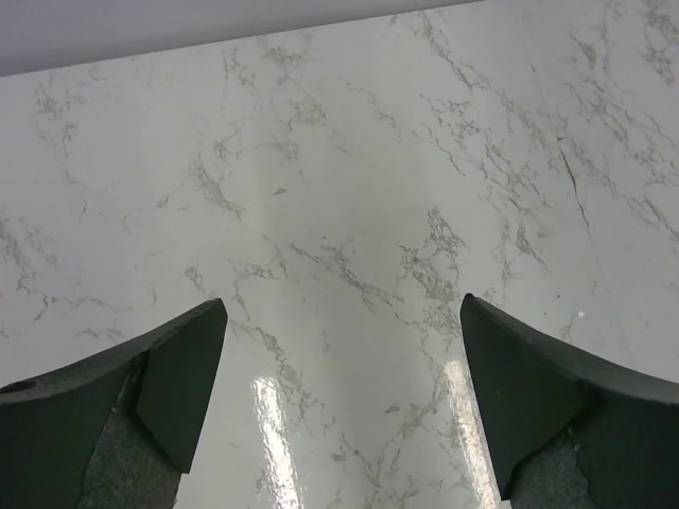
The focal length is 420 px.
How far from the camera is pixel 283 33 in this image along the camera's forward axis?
434 mm

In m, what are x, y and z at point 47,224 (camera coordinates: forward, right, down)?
(0.382, -0.277, -0.030)

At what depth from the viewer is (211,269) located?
38.6cm

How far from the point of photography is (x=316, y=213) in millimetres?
403

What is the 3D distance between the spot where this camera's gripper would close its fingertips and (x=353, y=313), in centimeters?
24.2

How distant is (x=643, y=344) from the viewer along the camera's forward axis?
0.40 m

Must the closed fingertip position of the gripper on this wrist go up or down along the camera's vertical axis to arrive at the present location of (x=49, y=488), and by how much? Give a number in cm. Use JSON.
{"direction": "down", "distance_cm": 1.8}

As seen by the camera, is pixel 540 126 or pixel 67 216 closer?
pixel 67 216

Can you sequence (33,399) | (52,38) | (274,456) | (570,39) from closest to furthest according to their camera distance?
1. (33,399)
2. (274,456)
3. (52,38)
4. (570,39)

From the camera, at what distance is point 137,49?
1.387 ft

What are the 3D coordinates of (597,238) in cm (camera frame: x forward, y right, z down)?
(41.9, 25.6, -1.8)

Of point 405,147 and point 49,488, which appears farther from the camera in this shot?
point 405,147

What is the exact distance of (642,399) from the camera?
0.06 meters

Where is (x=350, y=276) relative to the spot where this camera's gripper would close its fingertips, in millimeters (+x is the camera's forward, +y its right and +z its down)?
(245, 6, 0)

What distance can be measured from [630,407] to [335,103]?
40.8 centimetres

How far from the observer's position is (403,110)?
16.86 inches

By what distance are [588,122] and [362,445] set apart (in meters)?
0.40

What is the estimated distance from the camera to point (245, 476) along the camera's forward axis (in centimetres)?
35.7

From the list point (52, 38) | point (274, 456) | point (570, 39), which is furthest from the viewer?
point (570, 39)

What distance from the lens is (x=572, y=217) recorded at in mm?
421

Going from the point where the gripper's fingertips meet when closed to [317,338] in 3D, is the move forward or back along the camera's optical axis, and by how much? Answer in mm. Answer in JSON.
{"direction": "forward", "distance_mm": 233}

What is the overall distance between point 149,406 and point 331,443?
306 millimetres

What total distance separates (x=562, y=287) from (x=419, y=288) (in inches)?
5.66

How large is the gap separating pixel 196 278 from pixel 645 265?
443 mm

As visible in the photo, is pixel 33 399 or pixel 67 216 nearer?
pixel 33 399

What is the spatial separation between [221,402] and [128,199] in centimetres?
20.8

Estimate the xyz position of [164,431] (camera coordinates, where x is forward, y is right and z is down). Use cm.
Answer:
(10.0, -4.4, 4.3)
